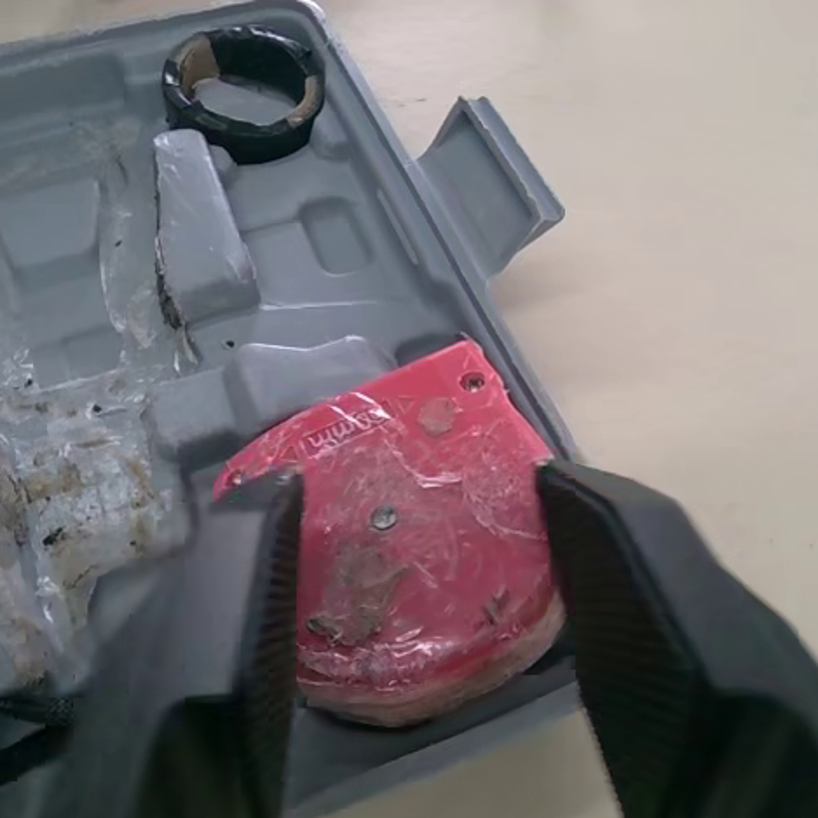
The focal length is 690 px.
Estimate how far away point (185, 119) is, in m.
0.180
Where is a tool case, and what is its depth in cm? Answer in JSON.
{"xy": [58, 227], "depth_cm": 17.4}
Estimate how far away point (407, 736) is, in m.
0.105
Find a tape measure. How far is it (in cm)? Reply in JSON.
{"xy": [407, 583], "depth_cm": 10.9}
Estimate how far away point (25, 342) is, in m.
0.157
